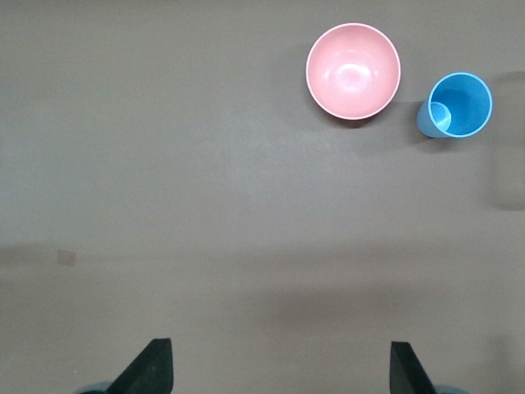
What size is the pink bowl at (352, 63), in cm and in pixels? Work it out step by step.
Physical span ≈ 13.5 cm
Edge pixels: (353, 23), (353, 119)
Apparent span = 119 − 23 = 96 px
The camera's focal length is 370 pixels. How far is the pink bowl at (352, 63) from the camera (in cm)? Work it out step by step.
Depth = focal length × physical span / apparent span = 370 × 13.5 / 96 = 52.0 cm
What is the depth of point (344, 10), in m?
0.574
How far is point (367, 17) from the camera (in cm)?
57.4
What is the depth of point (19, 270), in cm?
60.8
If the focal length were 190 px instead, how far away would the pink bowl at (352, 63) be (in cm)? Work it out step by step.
Depth = focal length × physical span / apparent span = 190 × 13.5 / 96 = 26.7 cm
